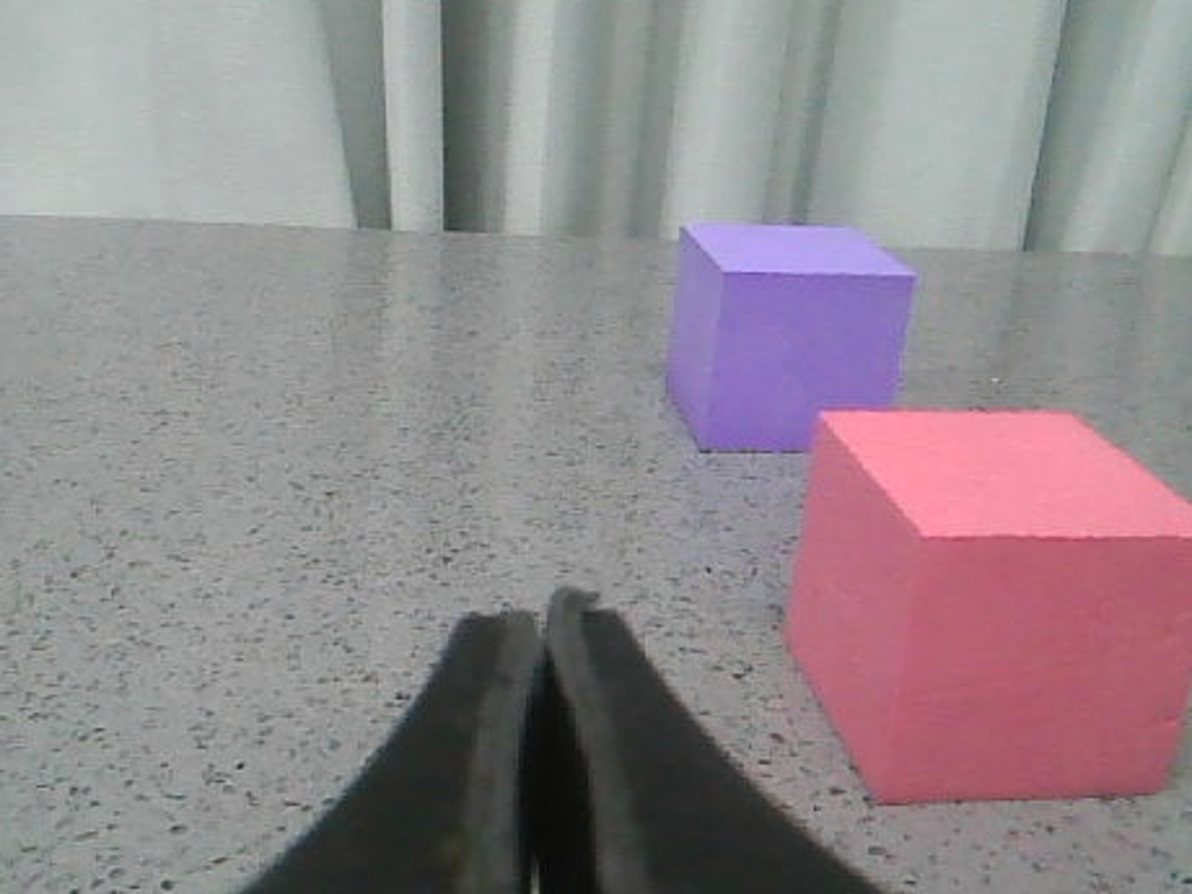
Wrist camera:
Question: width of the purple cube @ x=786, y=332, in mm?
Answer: Roughly 80 millimetres.

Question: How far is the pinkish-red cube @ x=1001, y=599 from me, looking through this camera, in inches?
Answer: Close to 9.2 inches.

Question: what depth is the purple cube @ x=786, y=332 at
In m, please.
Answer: I'd estimate 0.390 metres.

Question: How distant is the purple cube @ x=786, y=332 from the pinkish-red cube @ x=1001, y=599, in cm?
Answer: Around 16.6 centimetres.

